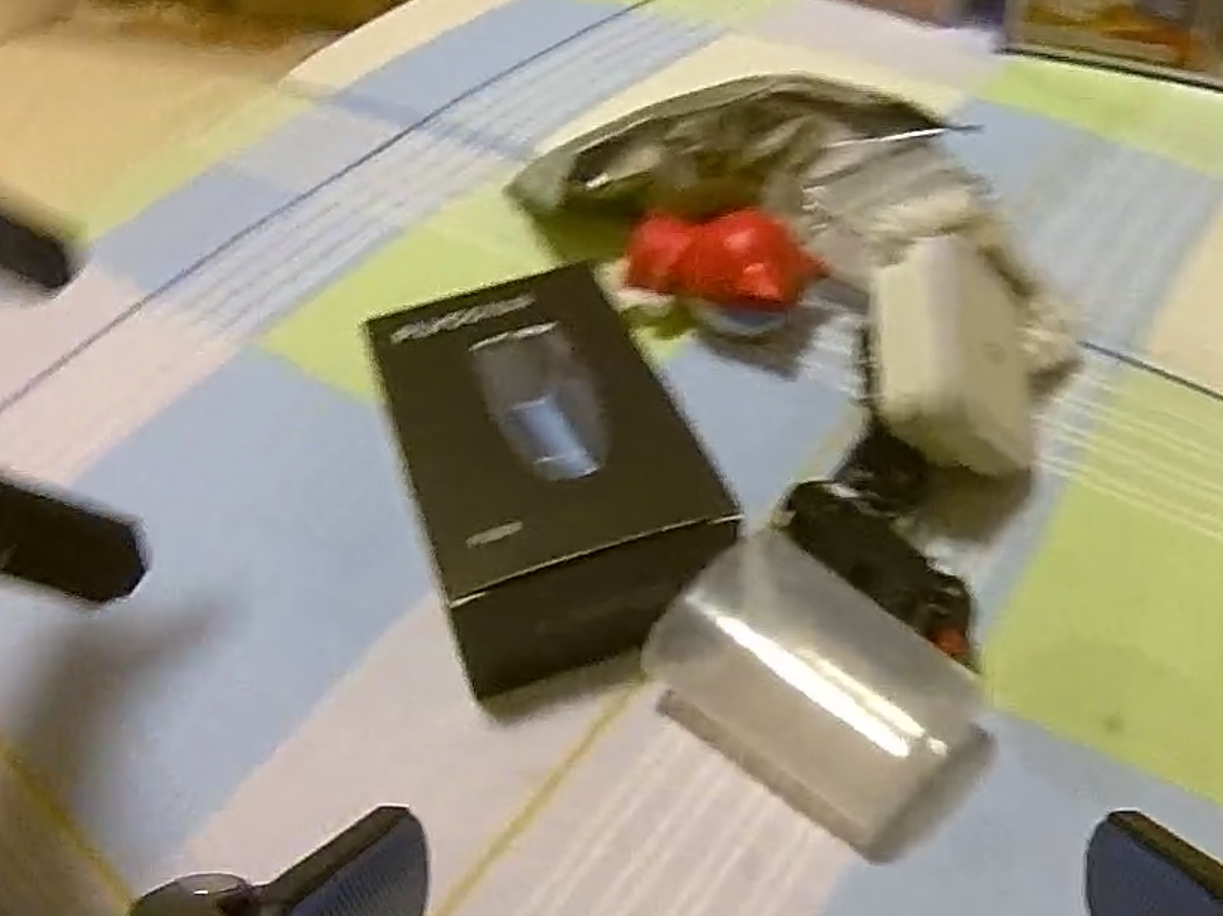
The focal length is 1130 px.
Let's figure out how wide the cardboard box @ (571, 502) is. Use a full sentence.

The width across the cardboard box @ (571, 502) works out to 7.7 centimeters.

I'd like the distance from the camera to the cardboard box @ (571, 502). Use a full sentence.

From where the picture was taken, the cardboard box @ (571, 502) is about 28.5 centimeters away.

